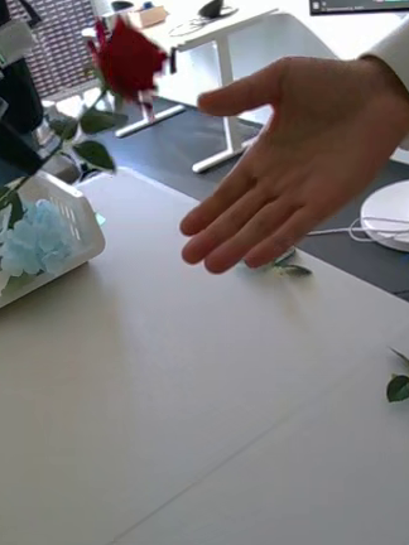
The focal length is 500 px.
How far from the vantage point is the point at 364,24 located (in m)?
2.379

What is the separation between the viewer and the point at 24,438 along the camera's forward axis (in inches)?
23.75

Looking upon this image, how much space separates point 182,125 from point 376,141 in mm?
3526

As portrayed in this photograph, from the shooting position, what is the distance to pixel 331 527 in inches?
17.87

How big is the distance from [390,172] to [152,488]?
7.769 ft

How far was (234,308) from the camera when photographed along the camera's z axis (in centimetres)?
74.5

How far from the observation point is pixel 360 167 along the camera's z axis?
0.382 meters

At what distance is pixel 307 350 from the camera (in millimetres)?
651

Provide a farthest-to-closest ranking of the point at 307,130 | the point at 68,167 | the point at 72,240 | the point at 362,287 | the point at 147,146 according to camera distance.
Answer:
1. the point at 147,146
2. the point at 68,167
3. the point at 72,240
4. the point at 362,287
5. the point at 307,130

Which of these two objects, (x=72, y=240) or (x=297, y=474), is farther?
(x=72, y=240)

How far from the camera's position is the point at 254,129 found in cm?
334.1

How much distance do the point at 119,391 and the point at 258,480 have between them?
0.740 feet

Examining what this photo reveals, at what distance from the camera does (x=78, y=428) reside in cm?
60.3

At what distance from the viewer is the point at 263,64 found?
302.2 cm

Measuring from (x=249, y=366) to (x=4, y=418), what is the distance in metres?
0.337

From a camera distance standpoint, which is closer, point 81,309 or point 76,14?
point 81,309

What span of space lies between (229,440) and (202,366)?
0.417ft

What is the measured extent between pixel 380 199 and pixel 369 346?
177.9 cm

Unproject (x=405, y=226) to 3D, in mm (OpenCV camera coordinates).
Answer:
(807, -181, 2085)

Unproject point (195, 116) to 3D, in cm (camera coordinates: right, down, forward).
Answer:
(-7.8, -116.2, 384.7)

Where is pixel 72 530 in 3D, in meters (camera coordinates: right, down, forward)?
(-0.138, 0.272, 0.490)

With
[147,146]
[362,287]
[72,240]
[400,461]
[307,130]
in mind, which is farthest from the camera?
[147,146]

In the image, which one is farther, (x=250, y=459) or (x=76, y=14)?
(x=76, y=14)
